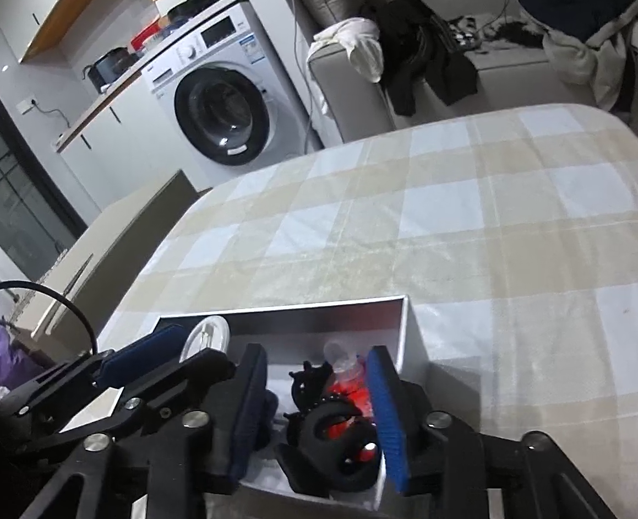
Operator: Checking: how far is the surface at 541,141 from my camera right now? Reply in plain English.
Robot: In this image, the depth of the surface at 541,141 is roughly 0.297 m.
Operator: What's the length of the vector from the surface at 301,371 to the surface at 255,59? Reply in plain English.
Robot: Taking depth into account, the surface at 301,371 and the surface at 255,59 are 1.254 m apart.
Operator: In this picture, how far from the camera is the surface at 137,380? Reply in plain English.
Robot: Seen from the camera, the surface at 137,380 lies at a depth of 0.158 m.
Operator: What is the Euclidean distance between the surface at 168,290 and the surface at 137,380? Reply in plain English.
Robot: From the surface at 168,290 to the surface at 137,380 it is 0.256 m.
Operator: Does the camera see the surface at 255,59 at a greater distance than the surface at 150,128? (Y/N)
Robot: N.
